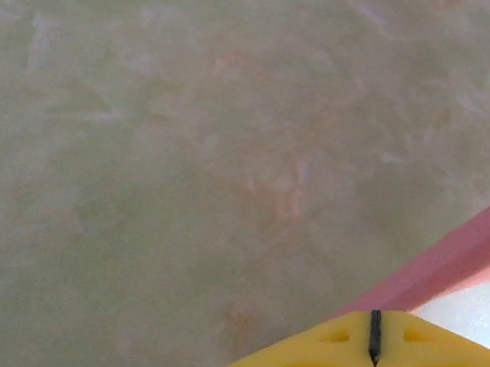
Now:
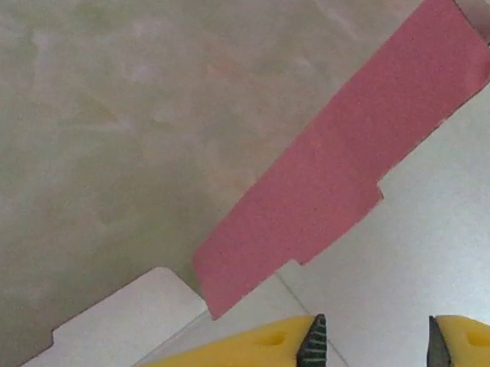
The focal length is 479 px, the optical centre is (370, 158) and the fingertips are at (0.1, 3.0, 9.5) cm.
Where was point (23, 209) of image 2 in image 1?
out of view
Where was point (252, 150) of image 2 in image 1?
[253, 148]
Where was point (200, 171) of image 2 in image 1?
[191, 169]
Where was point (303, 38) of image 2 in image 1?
[326, 32]
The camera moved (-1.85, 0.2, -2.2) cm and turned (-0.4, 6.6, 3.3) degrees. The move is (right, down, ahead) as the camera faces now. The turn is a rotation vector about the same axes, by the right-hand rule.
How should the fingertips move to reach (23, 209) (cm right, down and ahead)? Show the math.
Same point in image 1: out of view, so can't triangulate
Estimated depth ≈ 15.4 cm
Right of the camera ≈ -11.3 cm
Down from the camera ≈ 1.7 cm
Offset = (right, down, depth) − fingertips = (-11.3, 1.7, 15.4) − (0.1, 3.0, 9.5) = (-11.4, -1.3, 5.9) cm
Between the fingers? no
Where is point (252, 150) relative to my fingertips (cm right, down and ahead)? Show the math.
Same point in image 1: (253, 148)
Lens distortion: small
Corrected for the turn = (253, 148) rotated by (0.4, -6.6, -3.3) degrees = (192, 153)
Disparity in x = 192 − 252 = -60 px
Pixels from centre = 192 − 370 = -178 px
Depth = (focal length × move right − pixels from centre × move ahead) ÷ disparity = (479 × (-1.85) − (-178) × (-2.2)) ÷ (-60) = (-886.15 − 391.6) ÷ (-60) = -1277.75 ÷ (-60) = 21.3 cm
Right of the camera = (x − centre x) × depth ÷ focal length = (252 − 370) × 21.3 ÷ 479 = -5.2 cm
Down from the camera = (y − centre y) × depth ÷ focal length = (150 − 158) × 21.3 ÷ 479 = -0.4 cm
Offset = (right, down, depth) − fingertips = (-5.2, -0.4, 21.3) − (0.1, 3.0, 9.5) = (-5.3, -3.4, 11.8) cm
Between the fingers? no
